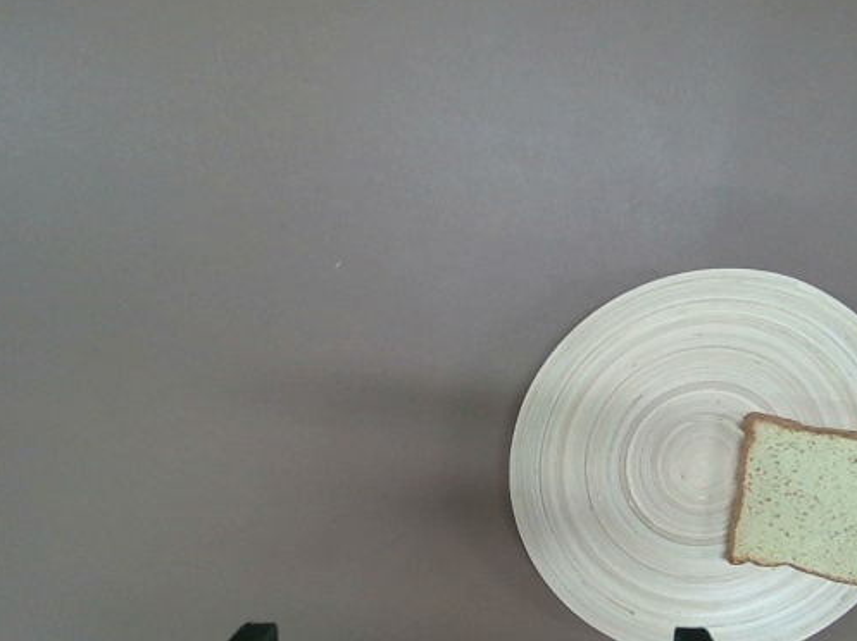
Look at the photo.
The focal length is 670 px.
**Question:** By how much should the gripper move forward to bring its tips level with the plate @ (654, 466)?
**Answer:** About 35.1 cm.

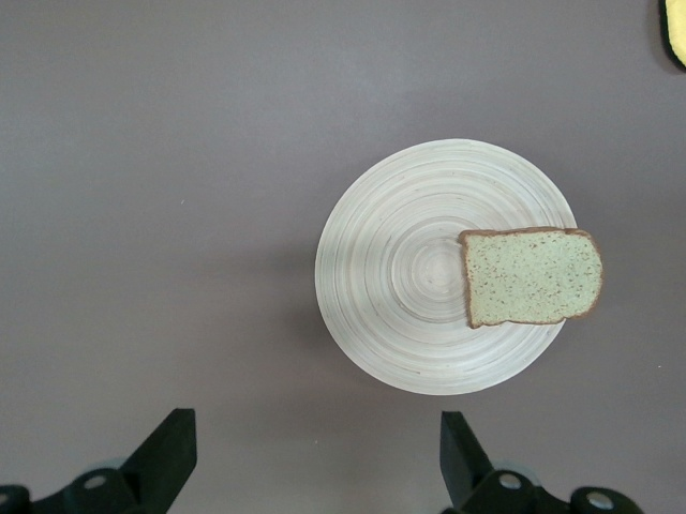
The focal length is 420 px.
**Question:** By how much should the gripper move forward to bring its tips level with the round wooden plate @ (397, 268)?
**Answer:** About 33.4 cm.

